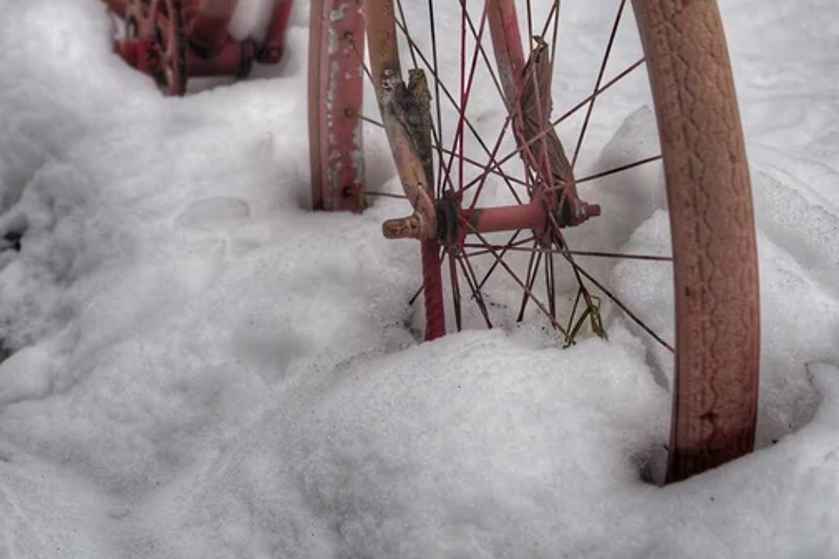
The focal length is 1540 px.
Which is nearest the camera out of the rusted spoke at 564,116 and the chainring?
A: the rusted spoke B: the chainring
A

